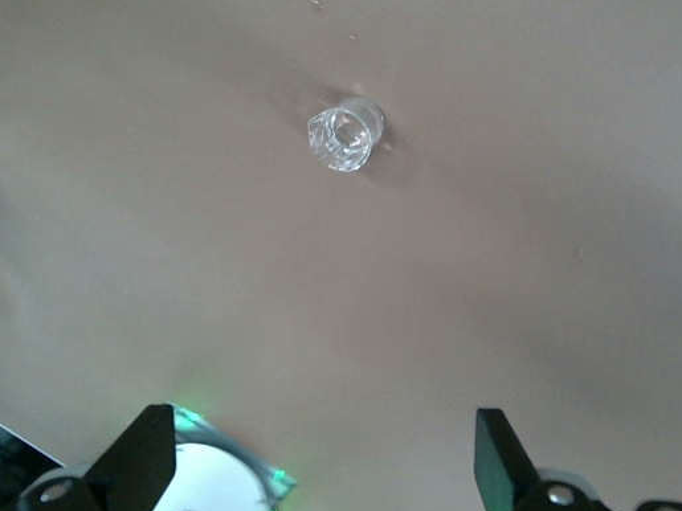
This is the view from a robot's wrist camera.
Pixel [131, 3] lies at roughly 438 mm from the camera.
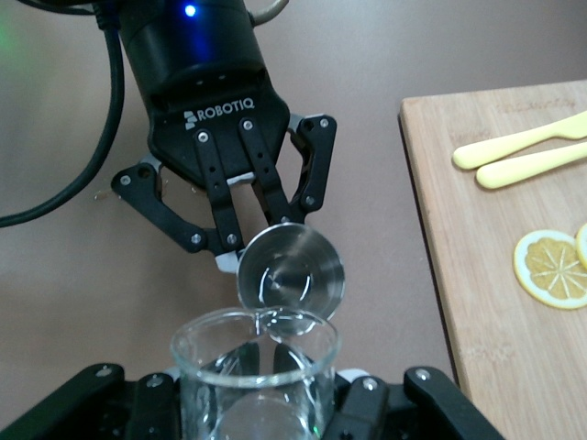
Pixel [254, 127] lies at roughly 180 mm from the camera.
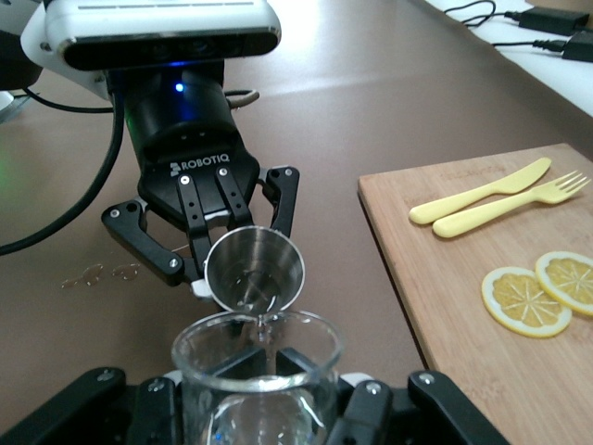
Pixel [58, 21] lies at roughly 138 mm from the camera.
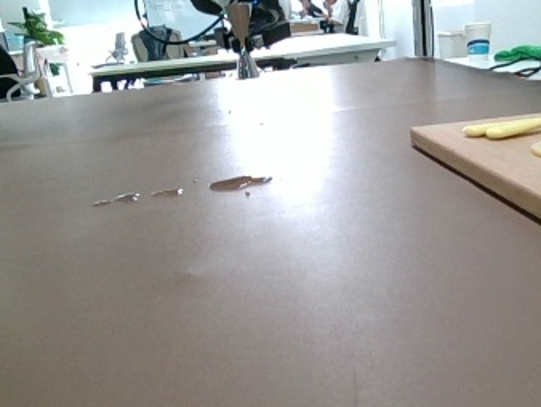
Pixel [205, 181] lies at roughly 605 mm from the camera.
